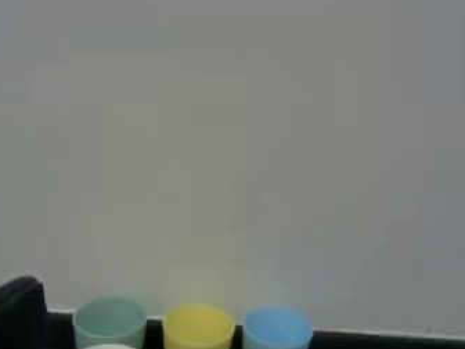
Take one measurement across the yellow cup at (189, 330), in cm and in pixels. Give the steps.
Actual size ~ 7.1 cm
Edges: (163, 329), (232, 333)
Size in the image = sqrt((232 - 163)**2 + (333 - 329)**2) = 69 px
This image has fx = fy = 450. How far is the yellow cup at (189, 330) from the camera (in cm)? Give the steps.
Depth = focal length * actual size / size in the image = 450 * 7.1 / 69 = 46.3 cm
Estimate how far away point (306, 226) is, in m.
0.499
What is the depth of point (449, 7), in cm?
45.2
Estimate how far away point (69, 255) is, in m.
0.506
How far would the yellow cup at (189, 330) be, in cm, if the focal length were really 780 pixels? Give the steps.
Depth = focal length * actual size / size in the image = 780 * 7.1 / 69 = 80.3 cm
